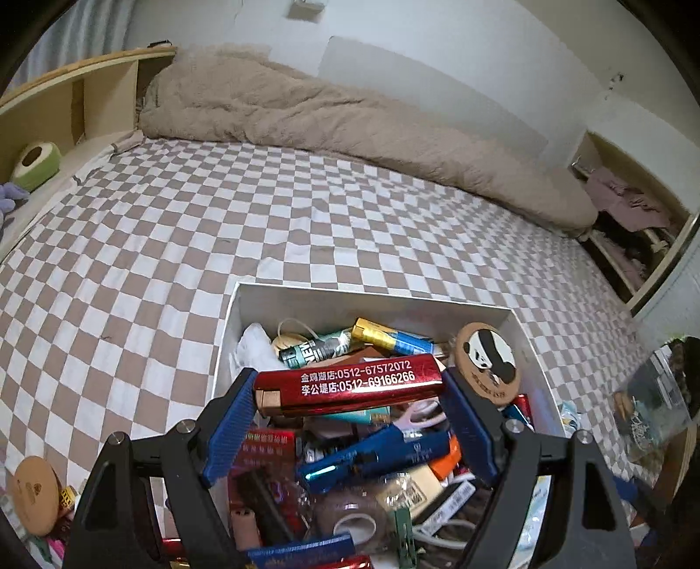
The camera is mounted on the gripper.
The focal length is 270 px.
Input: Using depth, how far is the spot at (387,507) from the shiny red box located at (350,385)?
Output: Approximately 11.8 centimeters
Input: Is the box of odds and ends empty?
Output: No, it is packed with lots of small items.
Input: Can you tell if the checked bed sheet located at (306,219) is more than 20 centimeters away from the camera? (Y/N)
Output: Y
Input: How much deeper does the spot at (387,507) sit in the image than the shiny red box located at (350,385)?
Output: Approximately 4.0 centimeters
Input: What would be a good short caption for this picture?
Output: Gripper lifting a red item from a cluttered box
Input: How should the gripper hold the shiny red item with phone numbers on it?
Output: Gently by both ends, without crushing it
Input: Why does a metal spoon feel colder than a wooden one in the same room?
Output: Metal conducts heat away from your hand faster than wood does.
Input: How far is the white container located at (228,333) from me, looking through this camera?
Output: Approximately 18.0 centimeters
